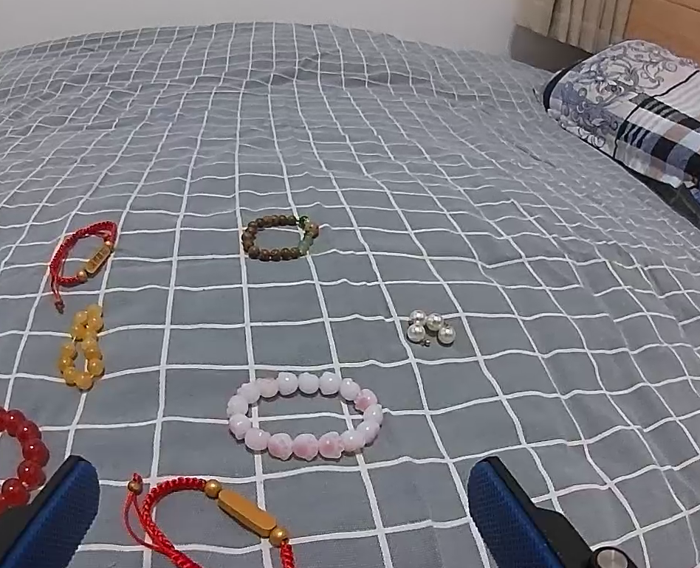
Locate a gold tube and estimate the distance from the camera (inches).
<246, 513>, 7 in
